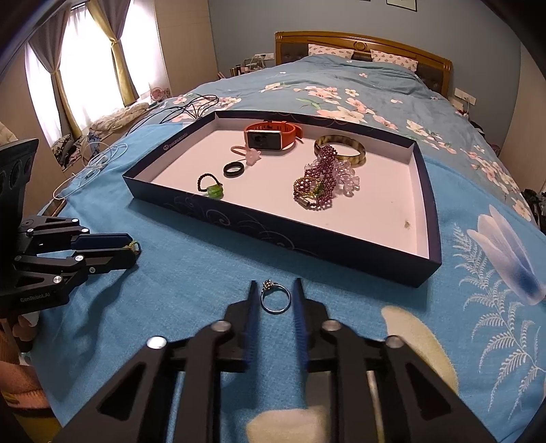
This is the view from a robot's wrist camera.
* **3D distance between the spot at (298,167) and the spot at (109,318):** 225mm.
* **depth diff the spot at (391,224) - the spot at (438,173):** -38mm.
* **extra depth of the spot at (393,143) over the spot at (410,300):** 96mm.
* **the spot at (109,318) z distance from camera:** 116mm.
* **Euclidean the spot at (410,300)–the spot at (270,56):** 2640mm.
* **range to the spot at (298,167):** 209mm.
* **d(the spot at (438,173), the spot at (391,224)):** 133mm.
